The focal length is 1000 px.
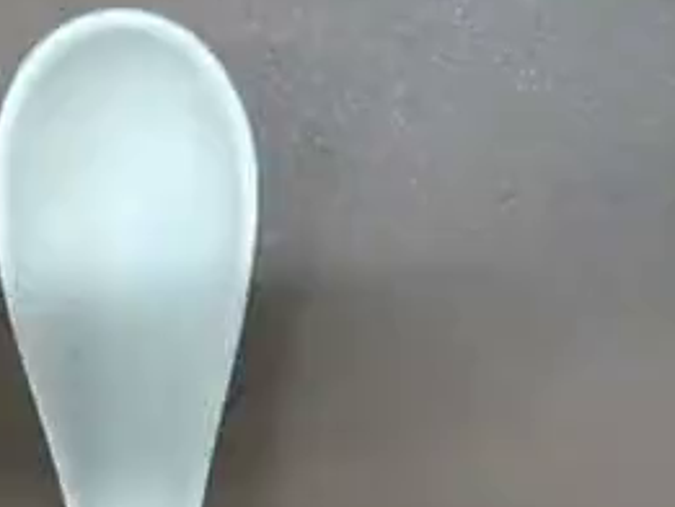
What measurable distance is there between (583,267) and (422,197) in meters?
0.026

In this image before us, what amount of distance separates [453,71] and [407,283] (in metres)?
0.032

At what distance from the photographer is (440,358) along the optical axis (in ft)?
0.508

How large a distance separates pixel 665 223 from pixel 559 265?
17 millimetres

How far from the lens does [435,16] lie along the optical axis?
0.501ft

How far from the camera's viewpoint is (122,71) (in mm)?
141

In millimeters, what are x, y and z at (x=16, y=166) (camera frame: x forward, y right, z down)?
(139, -46, -12)

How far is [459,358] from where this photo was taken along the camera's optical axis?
0.155m

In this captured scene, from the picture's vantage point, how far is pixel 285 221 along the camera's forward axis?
5.96 inches

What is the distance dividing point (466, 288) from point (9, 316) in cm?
7.0

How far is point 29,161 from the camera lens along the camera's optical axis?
139 mm

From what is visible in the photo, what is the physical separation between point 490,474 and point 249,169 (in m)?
0.060

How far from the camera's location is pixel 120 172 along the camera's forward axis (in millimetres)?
141

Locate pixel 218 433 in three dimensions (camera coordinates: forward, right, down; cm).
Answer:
(14.9, -1.8, 2.7)

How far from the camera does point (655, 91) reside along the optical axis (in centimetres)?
15.7

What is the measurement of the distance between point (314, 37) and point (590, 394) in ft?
0.224

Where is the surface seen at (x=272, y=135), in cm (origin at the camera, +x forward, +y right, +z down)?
(15.1, -1.0, -1.7)

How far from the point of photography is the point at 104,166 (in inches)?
5.52
